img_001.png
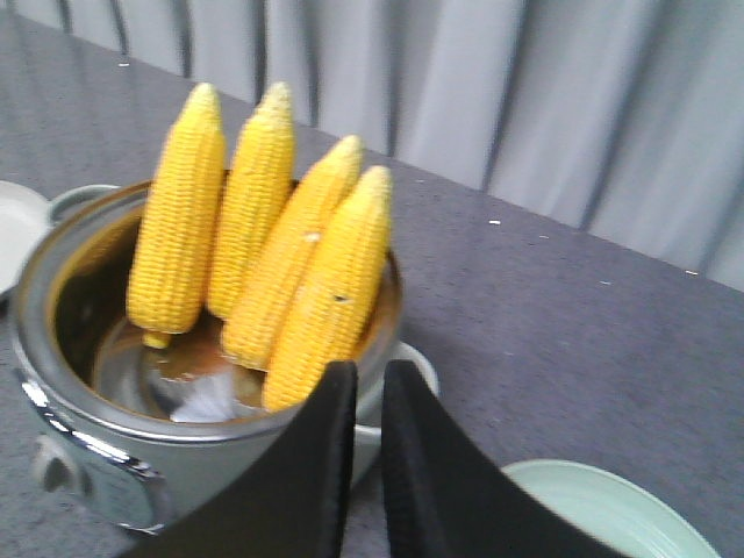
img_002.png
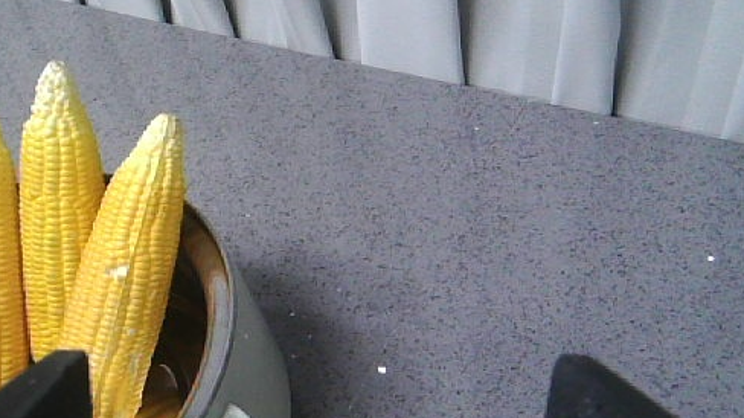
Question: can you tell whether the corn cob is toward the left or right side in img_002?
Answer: Left

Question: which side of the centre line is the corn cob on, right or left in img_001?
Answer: Left

